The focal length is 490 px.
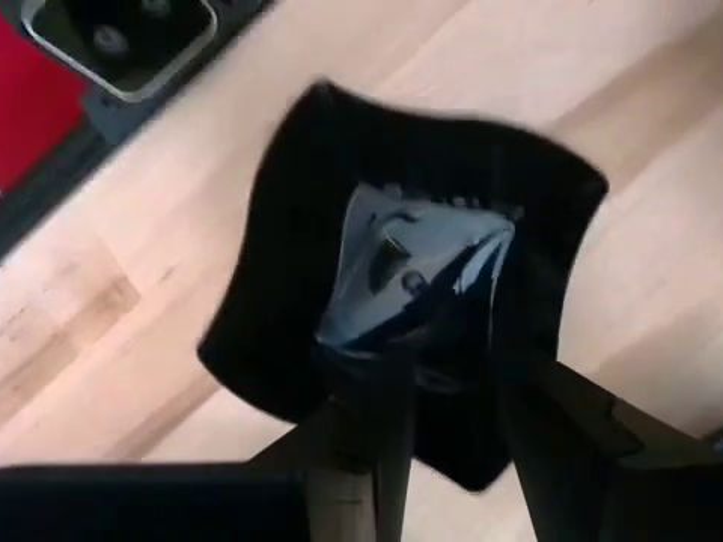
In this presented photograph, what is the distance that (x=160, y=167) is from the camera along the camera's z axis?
0.185 metres

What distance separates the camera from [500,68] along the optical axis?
0.157 m

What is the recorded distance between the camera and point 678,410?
0.132 meters

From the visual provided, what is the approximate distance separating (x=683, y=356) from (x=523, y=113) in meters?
0.089

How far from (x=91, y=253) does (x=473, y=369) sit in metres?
0.143

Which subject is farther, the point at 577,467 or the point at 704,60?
the point at 704,60

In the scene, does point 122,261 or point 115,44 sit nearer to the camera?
point 115,44

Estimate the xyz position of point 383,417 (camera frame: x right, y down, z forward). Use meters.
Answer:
(0.003, 0.020, 0.068)

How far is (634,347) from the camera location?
0.137 metres

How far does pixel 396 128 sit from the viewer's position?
6.07 inches

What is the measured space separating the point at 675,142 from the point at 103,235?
7.79 inches

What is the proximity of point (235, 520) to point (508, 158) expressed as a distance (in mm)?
135

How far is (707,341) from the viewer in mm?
132

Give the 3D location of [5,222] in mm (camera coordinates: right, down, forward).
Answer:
(-133, -18, 198)

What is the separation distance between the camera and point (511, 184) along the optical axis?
14.6 centimetres

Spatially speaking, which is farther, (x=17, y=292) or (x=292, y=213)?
(x=17, y=292)

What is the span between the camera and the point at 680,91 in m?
0.141

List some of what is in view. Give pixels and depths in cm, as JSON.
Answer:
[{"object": "scalloped square dish", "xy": [303, 256], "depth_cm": 15.6}]
